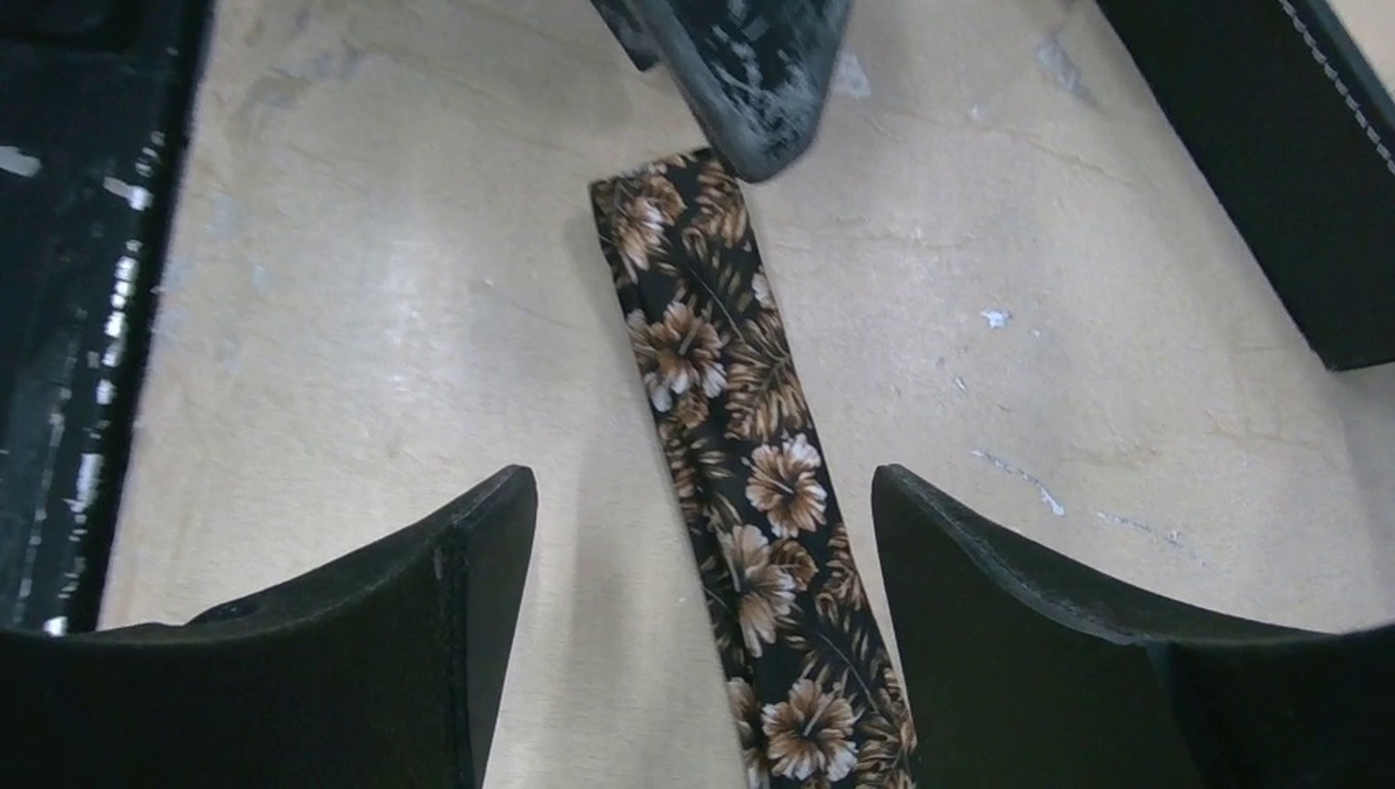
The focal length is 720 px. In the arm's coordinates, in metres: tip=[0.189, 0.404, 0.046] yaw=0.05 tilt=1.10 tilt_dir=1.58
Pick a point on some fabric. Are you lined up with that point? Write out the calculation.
Fabric: pixel (826, 727)
Spot straight below the gripper: (694, 490)
Offset right in the image ≈ 0.032 m
Offset up in the image ≈ -0.056 m
Image right, in the arm's axes = (cos(yaw), sin(yaw)) = (cos(0.05), sin(0.05)) = (0.999, 0.050)
Image up, in the arm's axes = (-sin(yaw), cos(yaw)) = (-0.050, 0.999)
Move = offset right × image right + offset up × image up = 0.032 × (0.999, 0.050) + (-0.056) × (-0.050, 0.999) = (0.035, -0.054) m
Goal = tip + move = (0.189, 0.404) + (0.035, -0.054) = (0.224, 0.350) m
Length of the move = √(0.035² + (-0.054)²) = 0.064 m
Lined up (within 0.02 m)? 0.064 ≥ 0.02, so no
